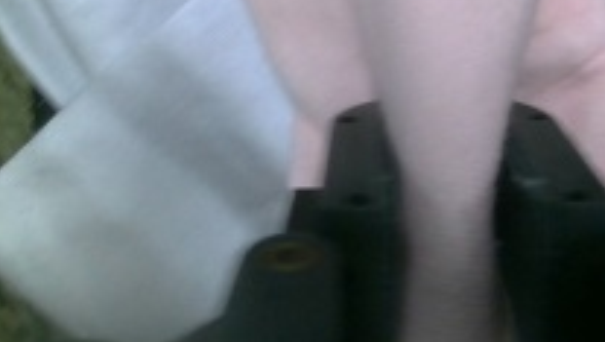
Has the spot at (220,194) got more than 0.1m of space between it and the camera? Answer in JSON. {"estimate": true}
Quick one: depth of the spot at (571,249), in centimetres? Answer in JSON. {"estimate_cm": 7.3}
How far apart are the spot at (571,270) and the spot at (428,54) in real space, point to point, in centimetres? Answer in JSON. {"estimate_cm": 3.3}
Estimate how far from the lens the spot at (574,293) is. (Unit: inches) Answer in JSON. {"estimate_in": 2.9}
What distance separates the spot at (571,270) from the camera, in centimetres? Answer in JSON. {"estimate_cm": 7.3}
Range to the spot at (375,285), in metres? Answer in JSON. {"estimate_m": 0.076}
